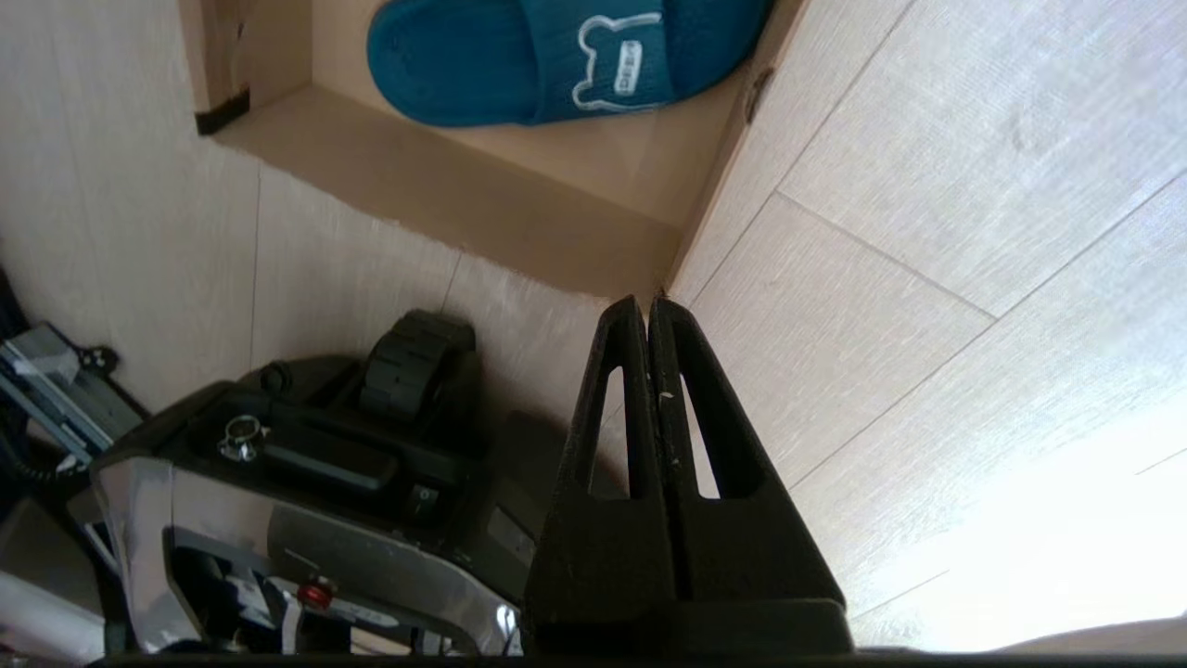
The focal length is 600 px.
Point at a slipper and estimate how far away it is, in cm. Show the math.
Location: (479, 61)
Edge pixels: (369, 63), (738, 63)
Span in the image = 738 - 369 = 369 px
Actual span ≈ 25.4 cm
Distance from the camera = focal length · actual span / span in the image = 600 · 25.4 / 369 = 41.3 cm
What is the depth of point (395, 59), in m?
0.41
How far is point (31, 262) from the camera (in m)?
0.73
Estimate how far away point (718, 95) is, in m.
0.40
